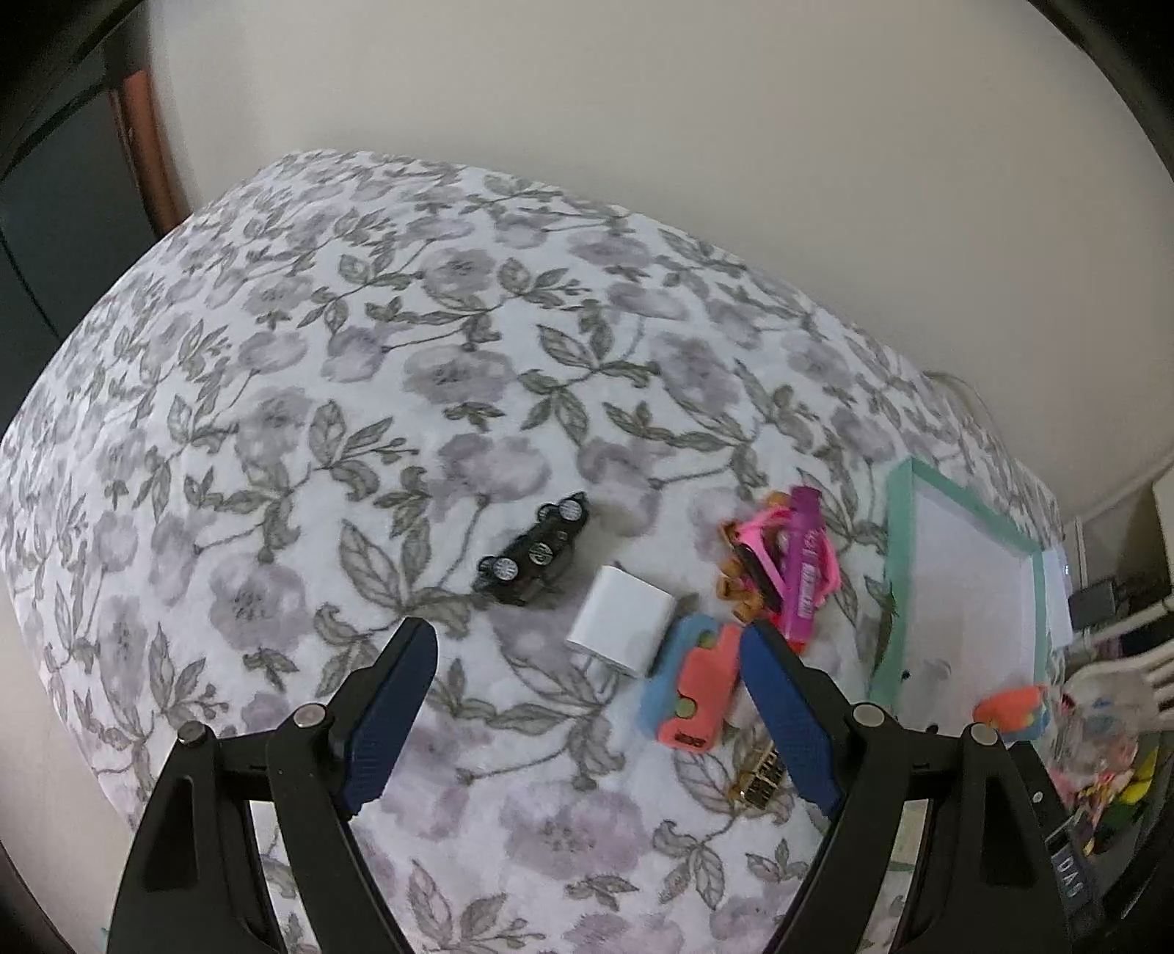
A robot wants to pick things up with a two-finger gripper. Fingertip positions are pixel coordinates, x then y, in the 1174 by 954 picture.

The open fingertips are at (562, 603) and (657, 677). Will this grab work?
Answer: Yes

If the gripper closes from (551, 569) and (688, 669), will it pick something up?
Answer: No

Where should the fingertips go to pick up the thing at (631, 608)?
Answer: [[562, 598], [671, 652]]

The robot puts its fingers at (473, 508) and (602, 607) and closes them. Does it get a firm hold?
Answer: No

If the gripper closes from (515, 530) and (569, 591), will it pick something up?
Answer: Yes

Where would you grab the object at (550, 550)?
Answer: [[475, 614], [591, 503]]

